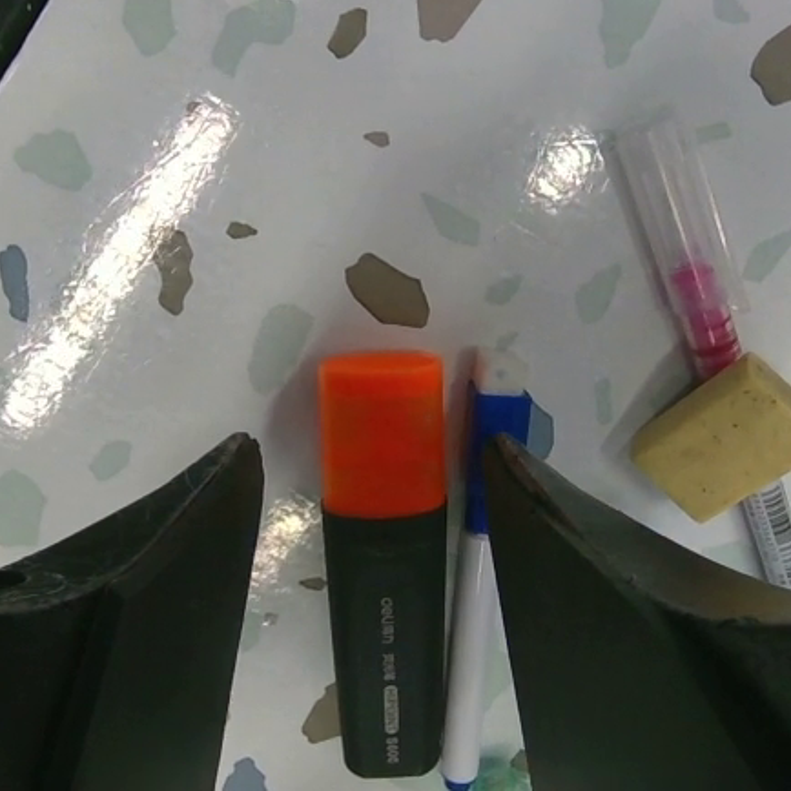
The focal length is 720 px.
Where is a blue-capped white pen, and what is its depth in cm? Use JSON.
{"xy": [500, 403], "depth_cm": 15.3}
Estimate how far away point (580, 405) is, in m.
0.164
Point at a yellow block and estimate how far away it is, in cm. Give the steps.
Location: (744, 427)
Edge pixels: (696, 390), (760, 487)
Size in the image = sqrt((760 - 696)^2 + (487 - 390)^2) = 116 px
True size ≈ 2.3 cm
Depth = focal length * true size / size in the image = 720 * 2.3 / 116 = 14.3 cm
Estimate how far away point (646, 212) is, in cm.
15.4
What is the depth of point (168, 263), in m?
0.154
